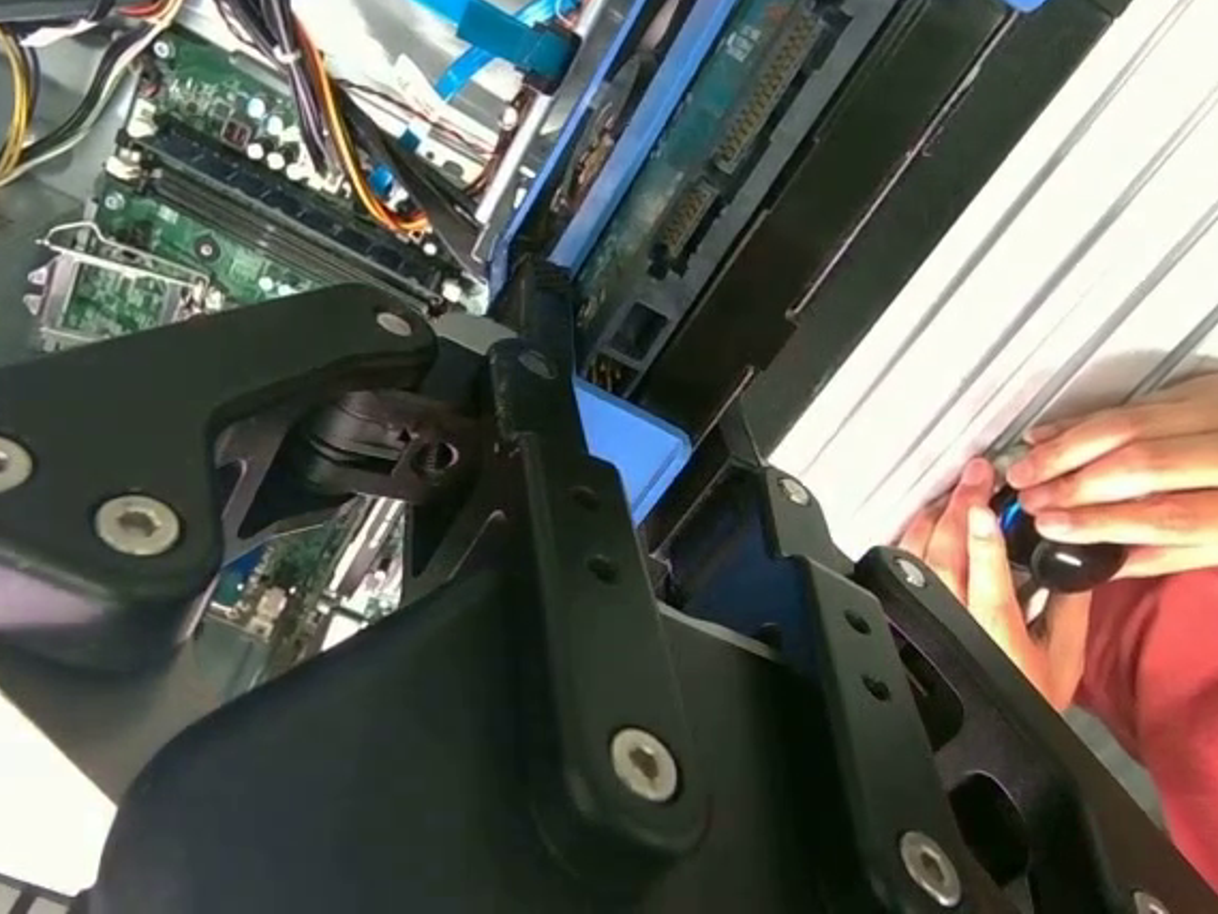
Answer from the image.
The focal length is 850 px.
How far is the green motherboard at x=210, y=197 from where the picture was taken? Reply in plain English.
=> About 36.5 cm from the camera.
